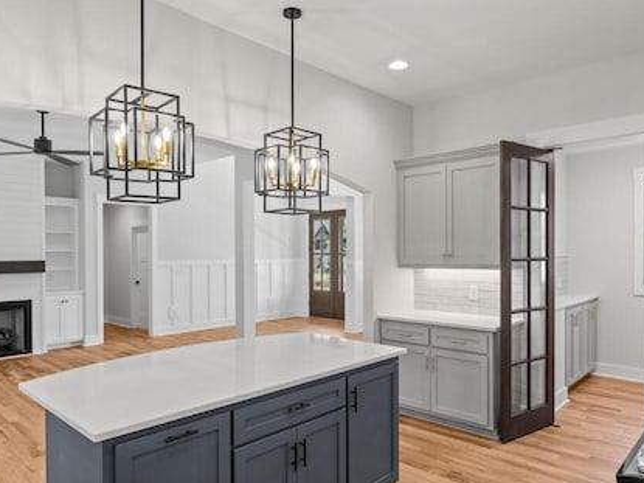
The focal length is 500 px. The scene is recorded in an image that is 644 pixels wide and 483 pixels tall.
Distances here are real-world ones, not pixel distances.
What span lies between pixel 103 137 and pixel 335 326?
754cm

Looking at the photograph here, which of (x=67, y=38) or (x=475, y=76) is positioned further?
(x=475, y=76)

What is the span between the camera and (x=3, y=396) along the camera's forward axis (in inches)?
199

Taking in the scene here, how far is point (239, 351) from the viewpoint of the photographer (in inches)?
111

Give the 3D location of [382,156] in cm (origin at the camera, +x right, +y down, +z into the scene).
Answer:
(56, -78, 463)

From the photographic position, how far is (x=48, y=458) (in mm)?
1998

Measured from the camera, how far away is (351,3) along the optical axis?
9.92 feet

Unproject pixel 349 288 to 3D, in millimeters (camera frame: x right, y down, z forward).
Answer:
(496, 825, 8756)

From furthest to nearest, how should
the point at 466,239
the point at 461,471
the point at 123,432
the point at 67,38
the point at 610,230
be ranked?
the point at 610,230 > the point at 466,239 > the point at 461,471 > the point at 67,38 > the point at 123,432

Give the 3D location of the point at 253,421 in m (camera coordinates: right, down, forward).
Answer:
(-0.29, 0.76, 2.09)

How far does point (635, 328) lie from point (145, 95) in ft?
17.7

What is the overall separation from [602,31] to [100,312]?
7.54m

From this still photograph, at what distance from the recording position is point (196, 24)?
10.6 feet

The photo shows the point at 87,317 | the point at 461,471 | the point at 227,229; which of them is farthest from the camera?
the point at 227,229

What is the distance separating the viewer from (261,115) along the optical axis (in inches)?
143

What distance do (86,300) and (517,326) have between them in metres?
6.56

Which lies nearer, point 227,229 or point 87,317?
point 87,317

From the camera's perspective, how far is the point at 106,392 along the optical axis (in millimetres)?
2026

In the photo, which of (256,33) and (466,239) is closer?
(256,33)

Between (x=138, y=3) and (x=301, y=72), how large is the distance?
4.43ft

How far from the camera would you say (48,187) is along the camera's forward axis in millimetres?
8003

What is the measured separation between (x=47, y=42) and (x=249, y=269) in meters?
2.68

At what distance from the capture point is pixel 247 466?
6.73ft
